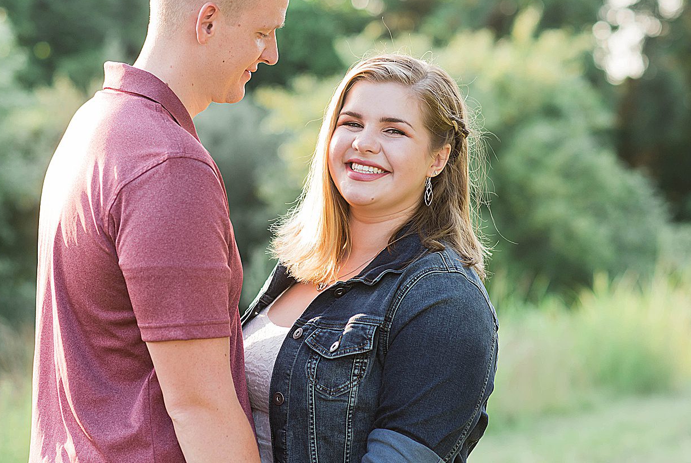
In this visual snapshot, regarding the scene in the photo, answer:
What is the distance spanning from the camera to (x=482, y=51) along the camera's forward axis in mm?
11490

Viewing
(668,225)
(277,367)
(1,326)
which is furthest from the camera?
(668,225)

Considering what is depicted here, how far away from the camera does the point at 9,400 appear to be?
628 centimetres

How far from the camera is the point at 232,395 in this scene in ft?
5.52

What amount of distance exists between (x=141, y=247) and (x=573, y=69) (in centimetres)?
1231

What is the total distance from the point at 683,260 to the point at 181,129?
12.6 meters

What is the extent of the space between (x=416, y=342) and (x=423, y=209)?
44 cm

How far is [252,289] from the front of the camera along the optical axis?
8039mm

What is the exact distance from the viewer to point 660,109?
1958 centimetres

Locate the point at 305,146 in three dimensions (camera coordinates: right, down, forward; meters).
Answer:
(-0.41, -0.86, 9.44)

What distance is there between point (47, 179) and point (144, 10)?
12596 millimetres

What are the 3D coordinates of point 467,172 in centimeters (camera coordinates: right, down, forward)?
(30, -14, 228)

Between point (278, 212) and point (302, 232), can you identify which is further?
point (278, 212)

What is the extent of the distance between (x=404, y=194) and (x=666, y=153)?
1951cm

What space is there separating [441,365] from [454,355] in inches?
1.3

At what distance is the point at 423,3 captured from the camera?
17139 mm

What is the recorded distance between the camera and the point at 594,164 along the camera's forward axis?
11435mm

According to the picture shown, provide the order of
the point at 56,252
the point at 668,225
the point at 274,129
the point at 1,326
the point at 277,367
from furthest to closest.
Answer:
the point at 668,225 → the point at 274,129 → the point at 1,326 → the point at 277,367 → the point at 56,252

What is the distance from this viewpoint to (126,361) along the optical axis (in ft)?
5.59

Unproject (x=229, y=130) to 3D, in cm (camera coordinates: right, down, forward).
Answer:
(-123, -107, 989)

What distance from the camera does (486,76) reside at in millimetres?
11130

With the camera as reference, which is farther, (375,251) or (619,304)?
(619,304)

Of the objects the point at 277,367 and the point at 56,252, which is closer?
the point at 56,252
